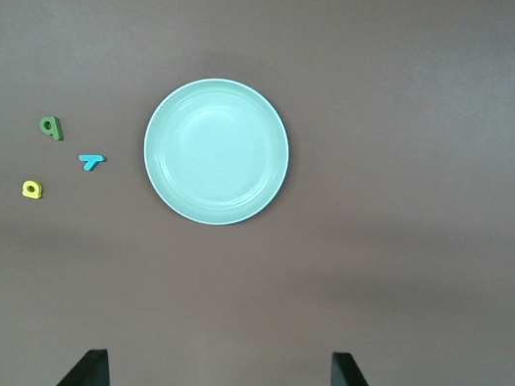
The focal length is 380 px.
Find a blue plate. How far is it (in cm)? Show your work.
Location: (217, 139)
Edge pixels: (216, 79), (216, 224)
Apparent size = 224 - 79 = 145 px
True size ~ 20.0 cm
Depth = focal length * true size / apparent size = 380 * 20.0 / 145 = 52.4 cm
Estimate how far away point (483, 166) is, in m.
0.54
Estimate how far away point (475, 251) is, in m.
0.57
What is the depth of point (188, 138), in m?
0.54
